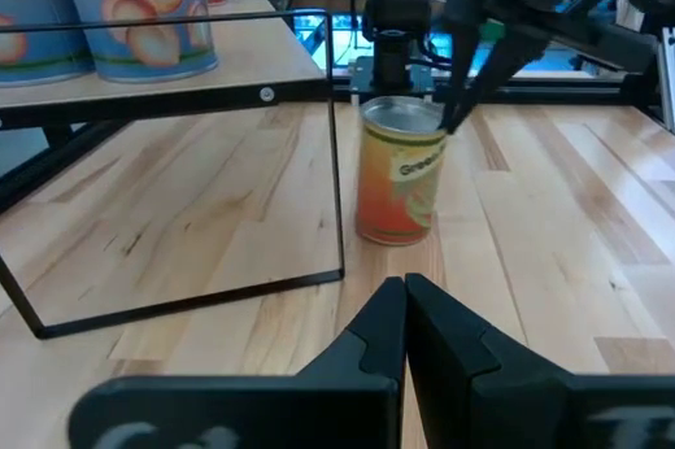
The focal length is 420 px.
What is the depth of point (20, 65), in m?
0.213
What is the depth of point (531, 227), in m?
0.366
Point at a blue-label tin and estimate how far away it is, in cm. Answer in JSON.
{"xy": [18, 59], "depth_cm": 21.2}
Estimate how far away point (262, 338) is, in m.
0.270
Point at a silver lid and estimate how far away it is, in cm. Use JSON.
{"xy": [405, 116], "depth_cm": 31.8}
